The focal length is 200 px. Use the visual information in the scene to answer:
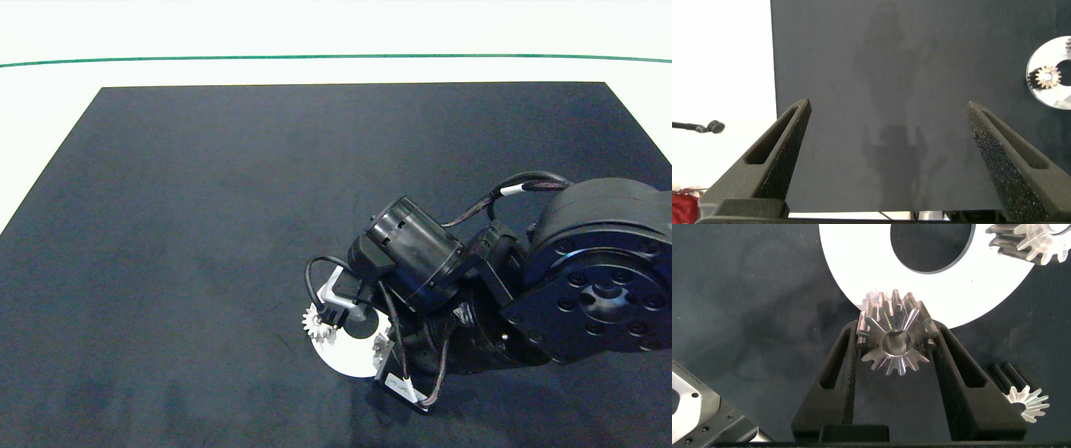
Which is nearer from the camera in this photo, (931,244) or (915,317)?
(915,317)

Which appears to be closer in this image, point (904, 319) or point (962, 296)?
point (904, 319)

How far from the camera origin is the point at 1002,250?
0.12 m

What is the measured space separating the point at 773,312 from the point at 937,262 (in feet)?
0.43

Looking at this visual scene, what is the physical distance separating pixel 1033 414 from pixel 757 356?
24.0cm

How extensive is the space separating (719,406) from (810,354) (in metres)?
0.23

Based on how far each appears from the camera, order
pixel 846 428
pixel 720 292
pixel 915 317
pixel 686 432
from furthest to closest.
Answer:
1. pixel 686 432
2. pixel 720 292
3. pixel 915 317
4. pixel 846 428

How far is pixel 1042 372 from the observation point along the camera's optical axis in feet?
0.57

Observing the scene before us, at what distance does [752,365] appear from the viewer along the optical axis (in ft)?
0.63

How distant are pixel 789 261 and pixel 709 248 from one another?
0.186 ft

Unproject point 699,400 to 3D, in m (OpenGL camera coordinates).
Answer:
(-0.240, -0.088, -0.276)

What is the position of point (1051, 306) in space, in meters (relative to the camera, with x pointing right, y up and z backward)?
(0.129, 0.022, -0.147)

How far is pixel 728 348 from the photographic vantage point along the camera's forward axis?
0.18 meters

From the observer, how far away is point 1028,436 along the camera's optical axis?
0.21 meters

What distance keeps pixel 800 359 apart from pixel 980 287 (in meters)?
0.16

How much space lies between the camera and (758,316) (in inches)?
6.52

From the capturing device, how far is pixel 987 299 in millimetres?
141

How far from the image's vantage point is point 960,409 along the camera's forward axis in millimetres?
75

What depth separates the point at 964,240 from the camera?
128 mm

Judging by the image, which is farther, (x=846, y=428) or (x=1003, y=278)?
(x=1003, y=278)

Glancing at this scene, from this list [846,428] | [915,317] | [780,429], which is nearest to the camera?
[846,428]

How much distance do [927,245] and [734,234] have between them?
0.13 meters

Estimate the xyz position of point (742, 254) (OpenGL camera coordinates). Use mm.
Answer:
(-94, 58, -142)
